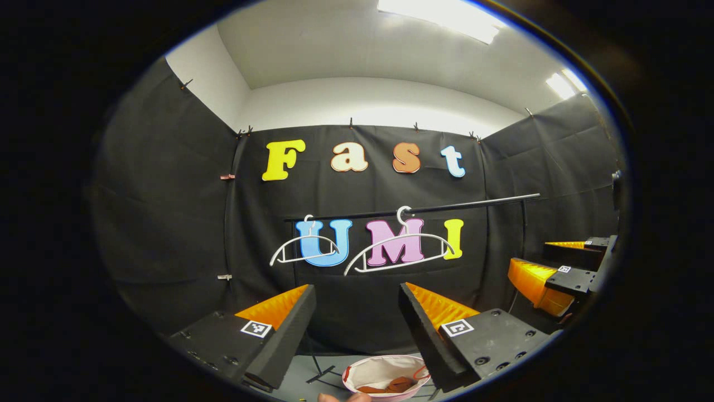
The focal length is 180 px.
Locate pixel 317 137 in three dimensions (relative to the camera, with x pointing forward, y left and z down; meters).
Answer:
(1.135, 0.272, -0.523)

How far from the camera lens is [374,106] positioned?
1583 mm

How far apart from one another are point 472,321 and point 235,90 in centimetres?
236.6

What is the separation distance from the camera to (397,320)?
2.955ft

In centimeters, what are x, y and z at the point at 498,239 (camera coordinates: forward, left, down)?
(99.3, -104.8, 29.8)

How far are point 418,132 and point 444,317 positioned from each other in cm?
142.3

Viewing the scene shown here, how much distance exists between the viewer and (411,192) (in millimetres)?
1119

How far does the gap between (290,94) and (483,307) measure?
9.727ft

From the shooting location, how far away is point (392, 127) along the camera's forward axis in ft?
4.029

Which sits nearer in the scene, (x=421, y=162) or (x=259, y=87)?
(x=421, y=162)

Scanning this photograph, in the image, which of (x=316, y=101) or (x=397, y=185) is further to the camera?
(x=316, y=101)

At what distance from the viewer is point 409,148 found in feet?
3.890

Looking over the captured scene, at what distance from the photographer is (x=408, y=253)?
0.996m

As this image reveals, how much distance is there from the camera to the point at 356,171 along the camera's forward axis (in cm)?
111.4

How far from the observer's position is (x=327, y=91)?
1590mm

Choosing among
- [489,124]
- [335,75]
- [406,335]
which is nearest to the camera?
[406,335]

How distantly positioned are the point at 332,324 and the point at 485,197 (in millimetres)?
1522

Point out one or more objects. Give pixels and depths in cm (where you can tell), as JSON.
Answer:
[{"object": "laundry hamper", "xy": [385, 377]}, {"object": "dark rail", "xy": [424, 209], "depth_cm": 50.0}]
